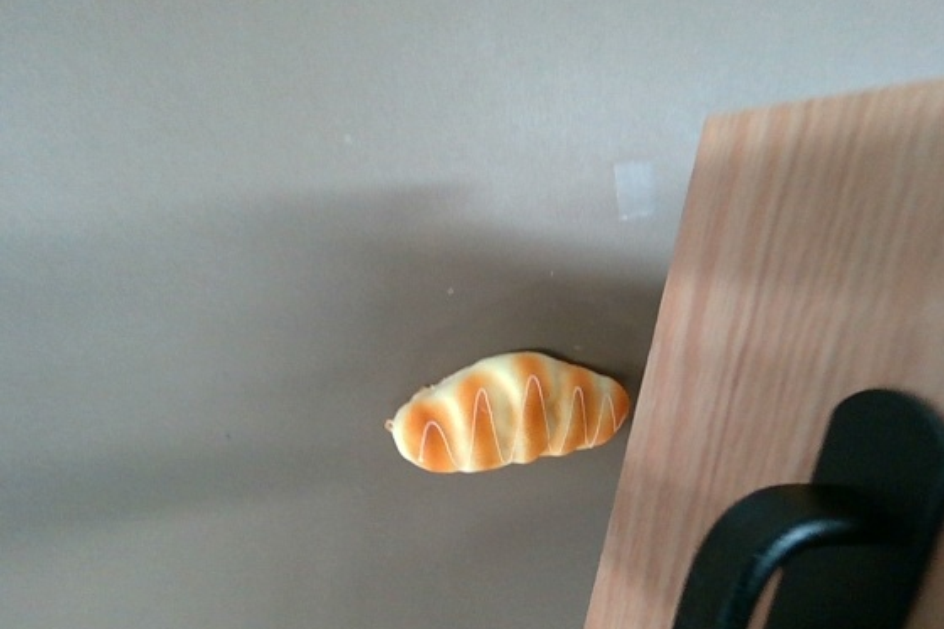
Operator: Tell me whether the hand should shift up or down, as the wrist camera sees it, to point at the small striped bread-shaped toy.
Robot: Up
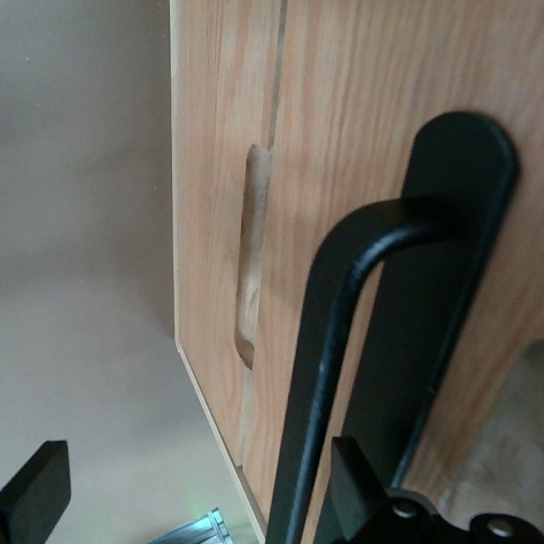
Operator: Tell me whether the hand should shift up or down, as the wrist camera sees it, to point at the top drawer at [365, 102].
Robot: Up
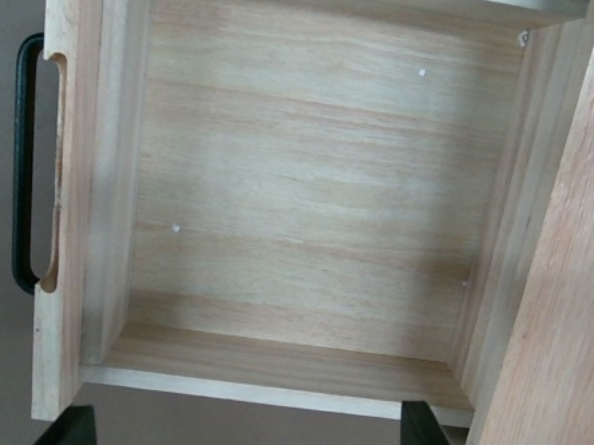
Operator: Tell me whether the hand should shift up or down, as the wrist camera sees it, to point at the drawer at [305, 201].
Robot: Up
